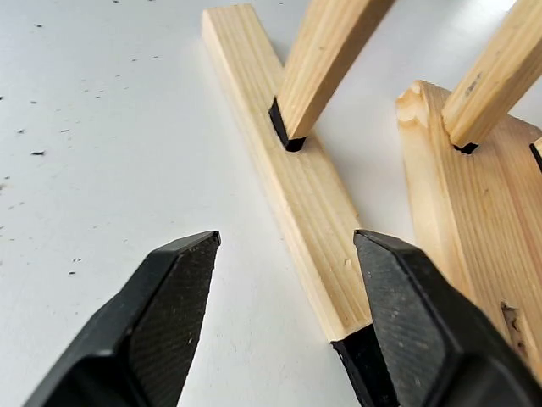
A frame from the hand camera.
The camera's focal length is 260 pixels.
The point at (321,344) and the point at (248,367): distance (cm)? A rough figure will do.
4
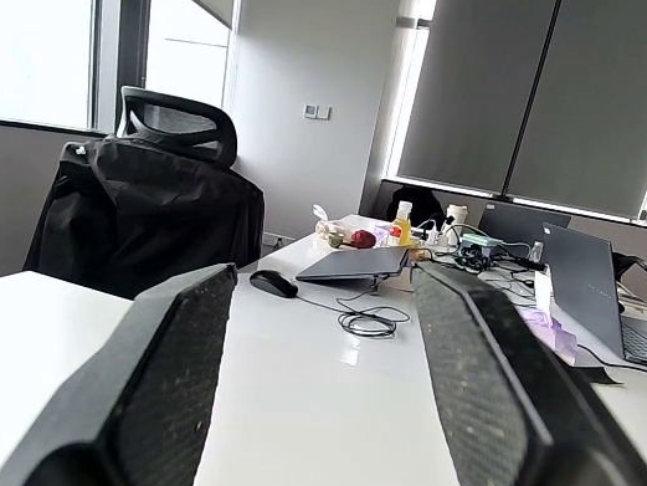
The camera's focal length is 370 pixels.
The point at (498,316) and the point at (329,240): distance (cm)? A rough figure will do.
119
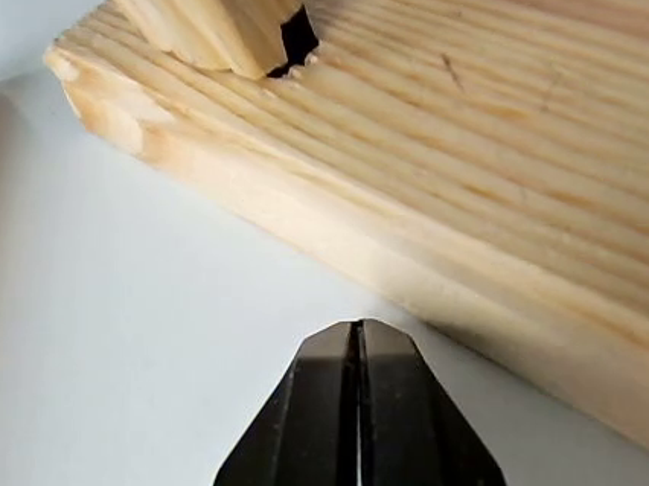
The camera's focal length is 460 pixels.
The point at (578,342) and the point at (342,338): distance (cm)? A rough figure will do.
4
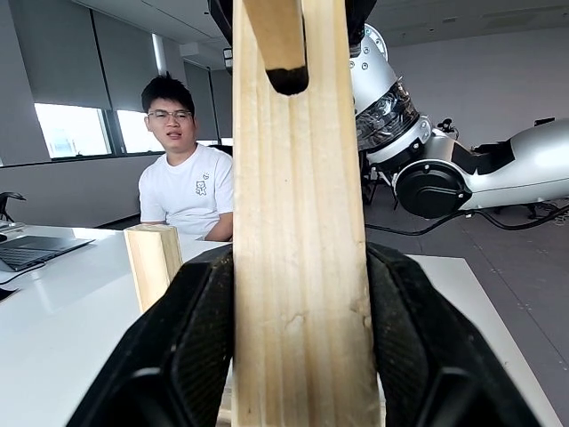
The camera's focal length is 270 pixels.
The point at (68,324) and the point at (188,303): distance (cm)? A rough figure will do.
59
